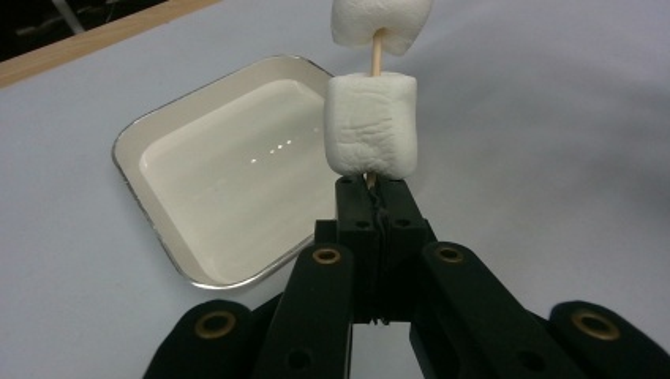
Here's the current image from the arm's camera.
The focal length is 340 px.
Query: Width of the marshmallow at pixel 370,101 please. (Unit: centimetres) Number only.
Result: 2.6
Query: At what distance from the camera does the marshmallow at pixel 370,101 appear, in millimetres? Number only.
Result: 101
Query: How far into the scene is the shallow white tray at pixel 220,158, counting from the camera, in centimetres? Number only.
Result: 23.0
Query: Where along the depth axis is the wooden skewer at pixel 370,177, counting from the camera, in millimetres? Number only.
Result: 106
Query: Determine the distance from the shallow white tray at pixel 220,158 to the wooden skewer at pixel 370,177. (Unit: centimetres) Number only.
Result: 15.3
